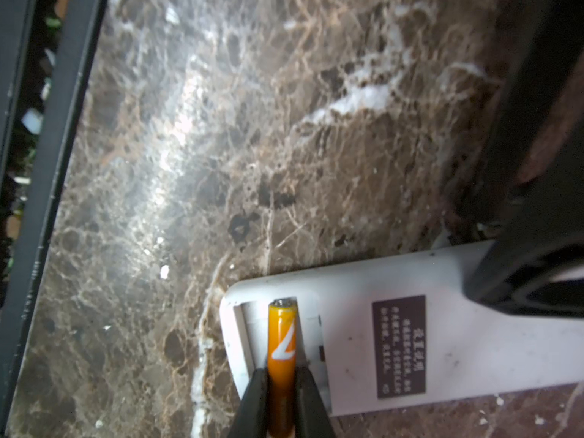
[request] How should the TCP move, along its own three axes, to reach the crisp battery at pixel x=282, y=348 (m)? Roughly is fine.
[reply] Looks like 0.00 metres to the right, 0.02 metres up and 0.00 metres back.
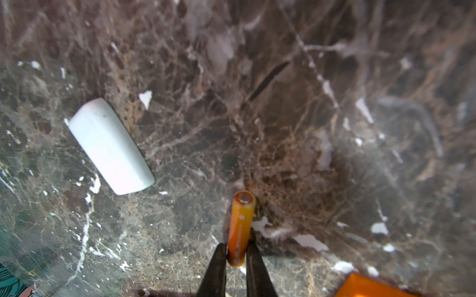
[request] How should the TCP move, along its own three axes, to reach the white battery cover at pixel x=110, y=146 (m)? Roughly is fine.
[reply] Looks like 0.06 metres to the left, 0.05 metres up and 0.02 metres forward.
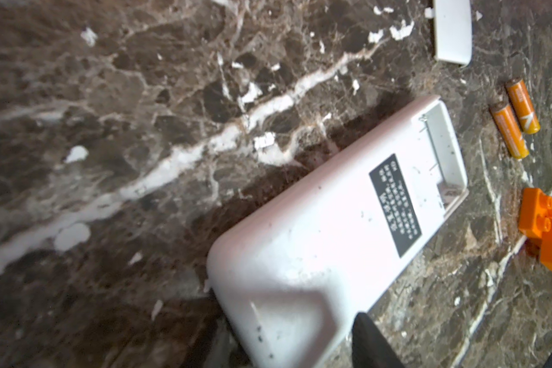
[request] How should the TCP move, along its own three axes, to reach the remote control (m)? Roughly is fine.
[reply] Looks like 0.02 metres to the right, 0.02 metres up and 0.02 metres forward.
